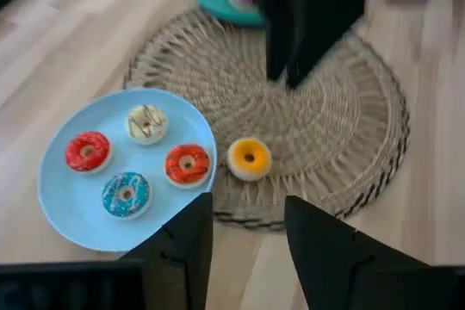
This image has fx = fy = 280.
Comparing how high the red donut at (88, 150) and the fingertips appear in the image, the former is higher.
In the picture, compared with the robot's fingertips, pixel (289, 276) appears lower.
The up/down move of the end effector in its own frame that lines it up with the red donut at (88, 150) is 42 mm down.
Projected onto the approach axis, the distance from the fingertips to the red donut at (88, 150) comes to 195 mm.
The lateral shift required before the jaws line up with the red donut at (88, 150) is 165 mm left.
